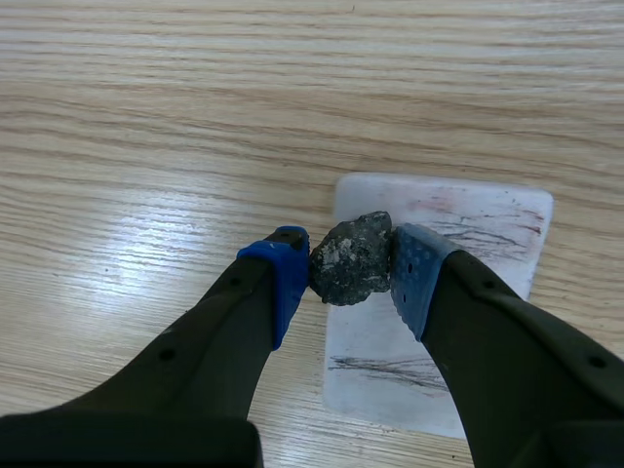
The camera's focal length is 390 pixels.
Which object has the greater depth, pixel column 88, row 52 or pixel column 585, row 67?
Pixel column 88, row 52.

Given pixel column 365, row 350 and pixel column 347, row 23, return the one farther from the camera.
Pixel column 365, row 350.

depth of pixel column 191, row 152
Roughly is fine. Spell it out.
One hundred thirty-eight millimetres.

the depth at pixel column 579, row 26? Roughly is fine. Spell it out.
One hundred millimetres.

